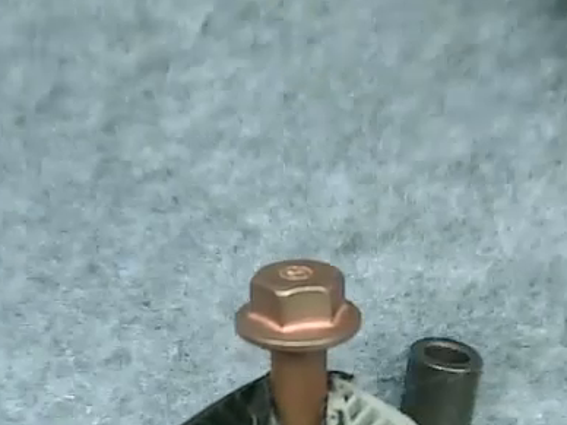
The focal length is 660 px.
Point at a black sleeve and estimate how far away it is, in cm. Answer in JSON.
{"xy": [442, 390], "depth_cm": 15.4}
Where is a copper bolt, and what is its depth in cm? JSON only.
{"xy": [297, 374], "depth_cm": 11.4}
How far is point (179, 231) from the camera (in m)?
0.161
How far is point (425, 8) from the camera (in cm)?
14.1
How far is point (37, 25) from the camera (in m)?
0.148
